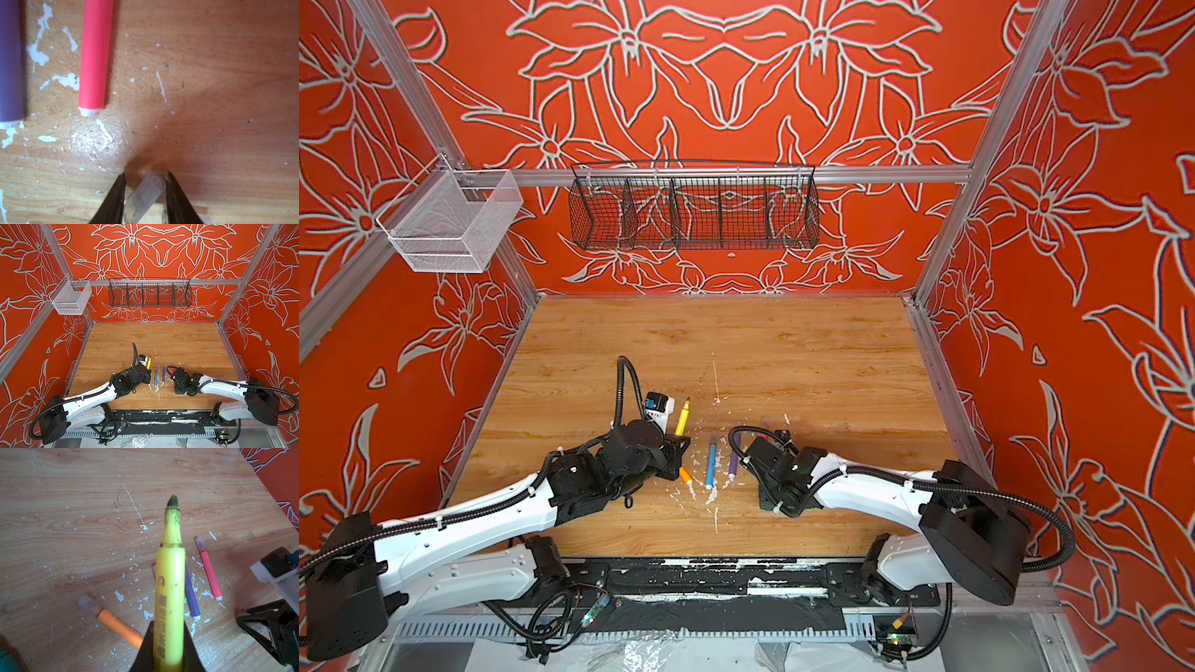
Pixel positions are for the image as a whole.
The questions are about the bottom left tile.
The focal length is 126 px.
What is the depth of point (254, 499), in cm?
44.7
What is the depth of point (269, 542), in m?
0.379
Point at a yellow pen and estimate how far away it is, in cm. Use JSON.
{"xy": [169, 593], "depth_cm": 5.8}
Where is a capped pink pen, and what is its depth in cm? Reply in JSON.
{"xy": [210, 576], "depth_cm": 26.4}
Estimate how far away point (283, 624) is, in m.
0.171
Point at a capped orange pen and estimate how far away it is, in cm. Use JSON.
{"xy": [118, 627], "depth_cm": 18.3}
